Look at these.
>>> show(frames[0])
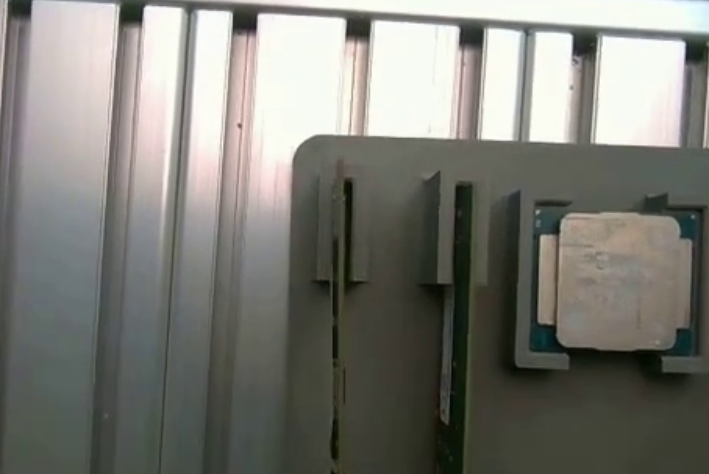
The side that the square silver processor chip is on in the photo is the right.
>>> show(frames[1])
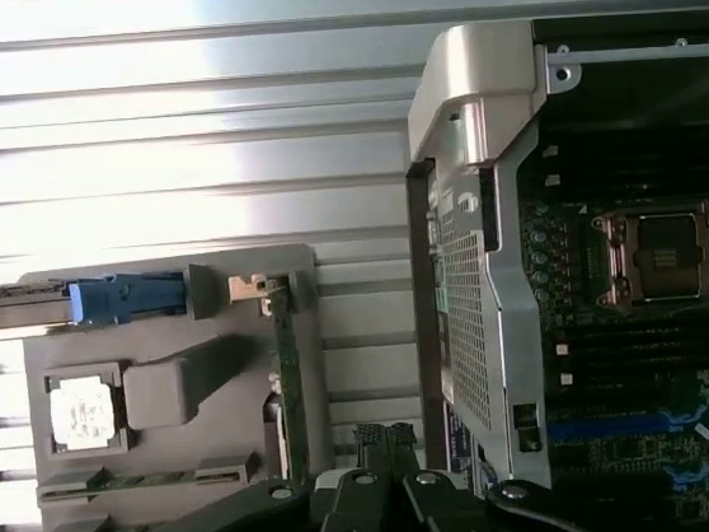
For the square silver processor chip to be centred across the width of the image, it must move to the right.
